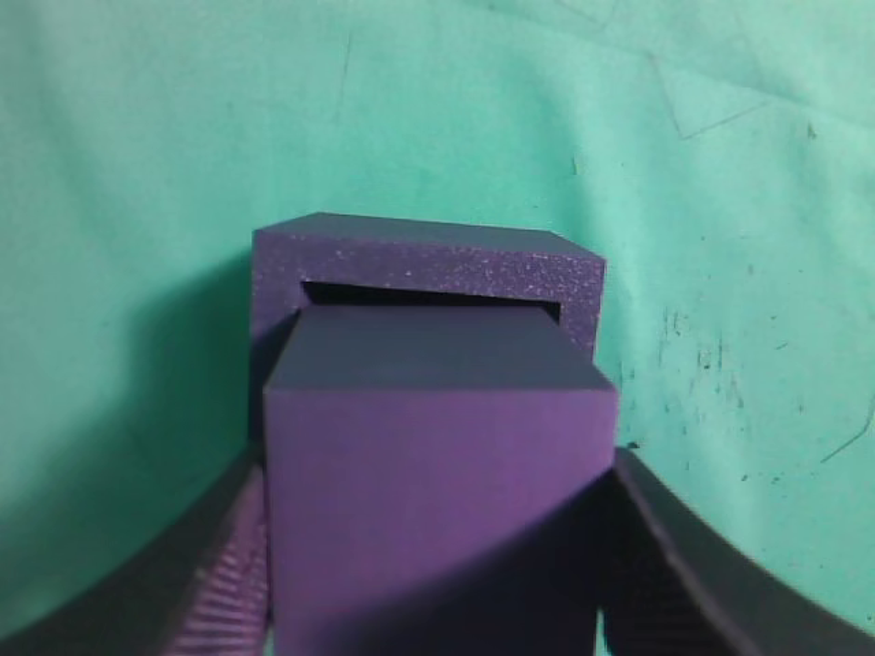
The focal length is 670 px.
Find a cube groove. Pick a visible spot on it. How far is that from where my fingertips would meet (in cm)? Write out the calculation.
Where the fingertips would meet: pixel (434, 443), depth ≈ 12.1 cm
Cube groove: pixel (425, 298), depth ≈ 16.2 cm
Ahead = object depth - fingertip depth = 16.2 - 12.1 = 4.1 cm
Right of the fingertips ≈ -0.2 cm
Down from the fingertips ≈ -2.7 cm
Straight-line distance = √(ahead² + right² + down²) = √(4.1² + (-0.2)² + (-2.7)²) = 4.9 cm
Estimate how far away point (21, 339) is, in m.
0.240
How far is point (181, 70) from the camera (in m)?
0.224
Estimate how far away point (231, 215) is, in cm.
23.1
